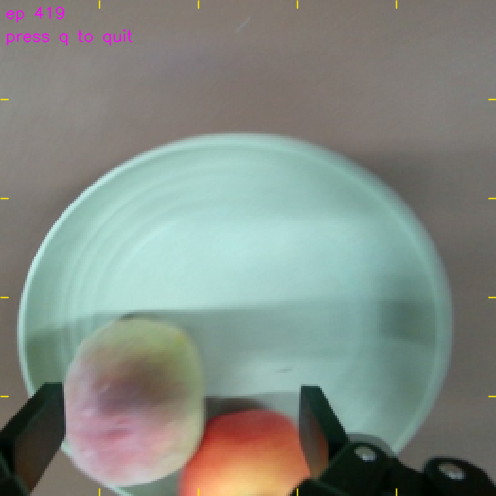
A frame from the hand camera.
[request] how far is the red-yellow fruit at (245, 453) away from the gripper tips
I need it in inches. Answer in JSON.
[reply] {"answer_in": 2.4}
